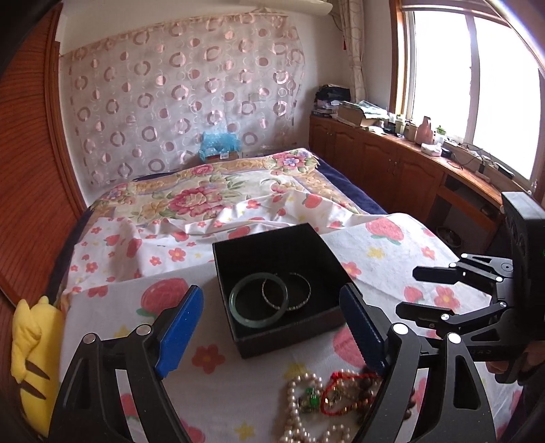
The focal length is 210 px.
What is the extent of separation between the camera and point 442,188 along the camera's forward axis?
92.9 centimetres

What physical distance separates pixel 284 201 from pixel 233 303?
66.7 centimetres

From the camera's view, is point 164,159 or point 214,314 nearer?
point 214,314

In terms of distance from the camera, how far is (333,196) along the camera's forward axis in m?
0.99

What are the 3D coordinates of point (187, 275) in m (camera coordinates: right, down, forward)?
(-0.120, 0.061, 0.274)

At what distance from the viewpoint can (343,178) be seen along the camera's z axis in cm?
114.7

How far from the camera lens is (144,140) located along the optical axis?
149.9 cm

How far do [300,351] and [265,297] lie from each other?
0.07 metres

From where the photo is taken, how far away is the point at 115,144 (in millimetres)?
1386

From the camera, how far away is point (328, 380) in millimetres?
166

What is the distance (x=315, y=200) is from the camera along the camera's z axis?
798 mm

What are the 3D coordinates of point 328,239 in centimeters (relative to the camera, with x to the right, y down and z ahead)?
(9.2, 1.3, 33.4)

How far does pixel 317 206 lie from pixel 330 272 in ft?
1.88

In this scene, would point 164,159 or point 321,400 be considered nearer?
point 321,400

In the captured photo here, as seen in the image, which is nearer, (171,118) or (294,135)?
(171,118)

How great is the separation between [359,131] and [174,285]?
1.70 metres

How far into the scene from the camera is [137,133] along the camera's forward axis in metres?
1.44

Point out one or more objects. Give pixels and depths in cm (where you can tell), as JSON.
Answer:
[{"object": "yellow plush toy", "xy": [30, 354]}, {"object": "wooden wall panel", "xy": [30, 170]}, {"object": "blue bag", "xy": [218, 144], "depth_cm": 178.2}, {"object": "black open box", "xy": [258, 246], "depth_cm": 26.2}, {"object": "pale green jade bangle", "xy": [238, 315]}]
